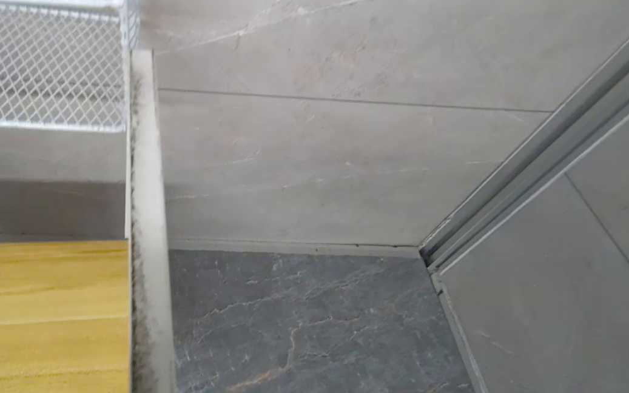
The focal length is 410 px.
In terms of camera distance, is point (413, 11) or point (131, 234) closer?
point (131, 234)

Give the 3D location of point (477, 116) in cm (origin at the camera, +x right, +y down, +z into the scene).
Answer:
(15.5, -7.6, 48.9)

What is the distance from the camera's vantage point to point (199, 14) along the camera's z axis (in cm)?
32.0

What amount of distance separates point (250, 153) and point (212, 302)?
0.181 meters

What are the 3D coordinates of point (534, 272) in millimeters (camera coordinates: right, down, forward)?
(236, 82, 562)

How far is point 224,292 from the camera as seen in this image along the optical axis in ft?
1.659

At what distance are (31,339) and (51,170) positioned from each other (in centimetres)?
24.4

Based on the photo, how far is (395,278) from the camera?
2.030 feet

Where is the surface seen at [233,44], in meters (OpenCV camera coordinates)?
(-0.072, -0.122, 0.349)

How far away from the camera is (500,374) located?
0.590 m

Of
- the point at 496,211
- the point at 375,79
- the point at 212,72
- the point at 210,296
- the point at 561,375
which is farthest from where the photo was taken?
the point at 496,211

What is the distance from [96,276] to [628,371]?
0.493 m

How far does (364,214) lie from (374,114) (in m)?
0.169

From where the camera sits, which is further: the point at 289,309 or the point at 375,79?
the point at 289,309

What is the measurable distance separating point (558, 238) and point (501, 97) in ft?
0.545

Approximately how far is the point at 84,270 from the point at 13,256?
0.165ft

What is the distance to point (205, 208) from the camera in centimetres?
50.2

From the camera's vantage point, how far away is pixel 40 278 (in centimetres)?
23.4

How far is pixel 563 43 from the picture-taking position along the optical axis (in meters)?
0.440

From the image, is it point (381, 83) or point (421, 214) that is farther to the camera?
point (421, 214)

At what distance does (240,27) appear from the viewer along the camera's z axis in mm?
338

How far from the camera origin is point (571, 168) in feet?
1.733

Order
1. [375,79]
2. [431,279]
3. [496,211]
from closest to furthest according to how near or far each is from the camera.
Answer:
[375,79]
[496,211]
[431,279]
